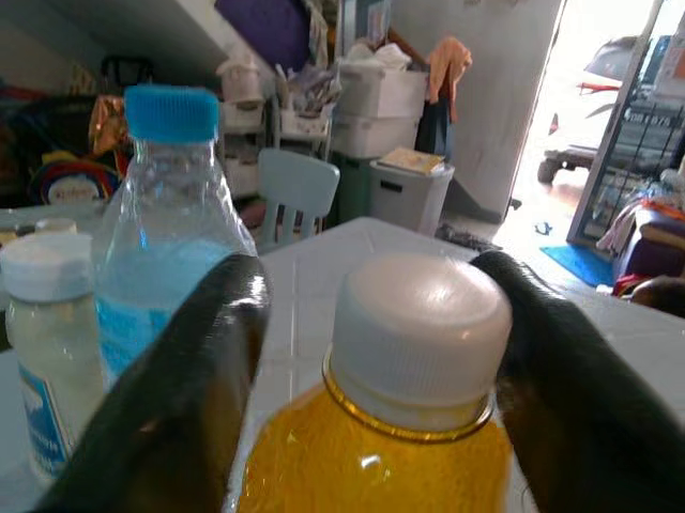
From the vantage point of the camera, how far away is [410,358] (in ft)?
0.214

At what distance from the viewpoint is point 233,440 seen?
0.215ft

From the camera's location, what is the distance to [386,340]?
6.6cm

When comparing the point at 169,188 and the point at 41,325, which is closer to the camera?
the point at 169,188

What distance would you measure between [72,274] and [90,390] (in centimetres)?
5.7

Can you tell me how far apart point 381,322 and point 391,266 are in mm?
17

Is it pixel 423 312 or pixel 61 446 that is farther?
pixel 61 446

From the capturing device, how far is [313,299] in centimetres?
45.1

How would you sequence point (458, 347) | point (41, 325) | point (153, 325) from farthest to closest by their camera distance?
point (41, 325), point (153, 325), point (458, 347)

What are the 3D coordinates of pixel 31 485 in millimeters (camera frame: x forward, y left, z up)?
(236, 169, -128)

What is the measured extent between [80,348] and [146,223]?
85mm

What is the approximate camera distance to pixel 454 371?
0.215 ft

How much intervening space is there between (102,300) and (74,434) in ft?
0.313

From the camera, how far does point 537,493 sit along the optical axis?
2.72 inches

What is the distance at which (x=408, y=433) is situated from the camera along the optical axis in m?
0.070

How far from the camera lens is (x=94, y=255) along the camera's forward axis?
163 mm

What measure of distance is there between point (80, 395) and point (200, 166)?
130mm

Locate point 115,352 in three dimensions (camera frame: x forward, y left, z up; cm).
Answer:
(16.0, 8.4, -3.8)

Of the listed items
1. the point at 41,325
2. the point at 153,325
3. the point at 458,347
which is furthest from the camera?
the point at 41,325

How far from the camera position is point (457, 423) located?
7.0cm

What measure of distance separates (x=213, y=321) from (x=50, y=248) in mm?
173

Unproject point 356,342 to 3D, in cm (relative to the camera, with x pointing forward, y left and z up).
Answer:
(6.9, -0.2, -1.5)

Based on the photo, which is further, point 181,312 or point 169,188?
point 169,188
